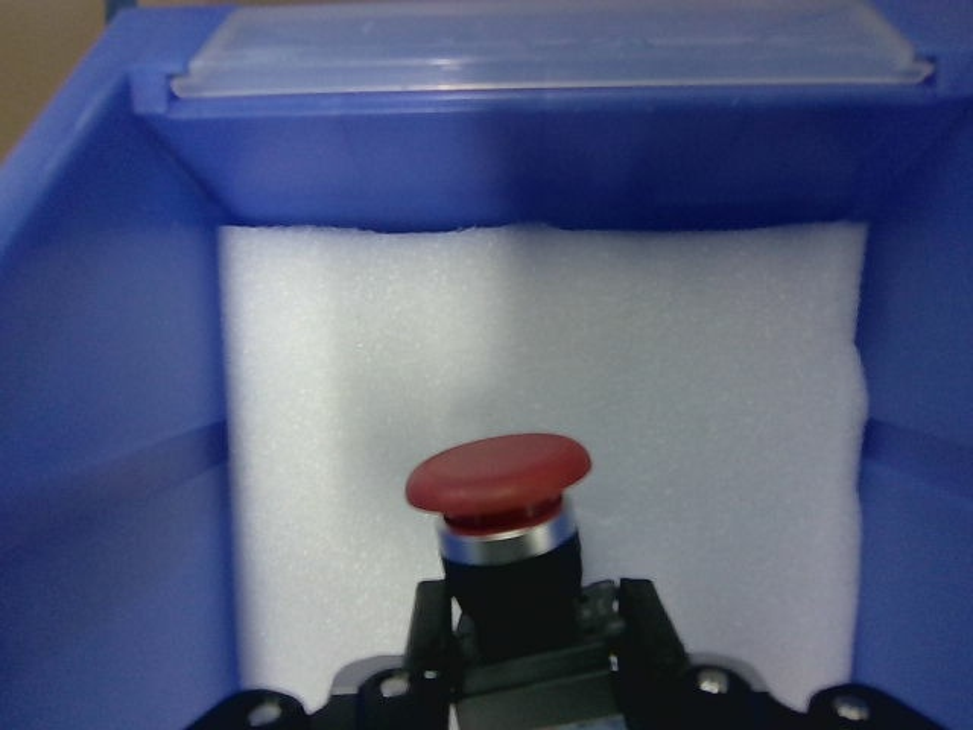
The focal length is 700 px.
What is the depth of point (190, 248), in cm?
17.4
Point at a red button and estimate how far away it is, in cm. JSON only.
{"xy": [502, 482], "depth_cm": 14.2}
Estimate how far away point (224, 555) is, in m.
0.192
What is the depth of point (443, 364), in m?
0.191
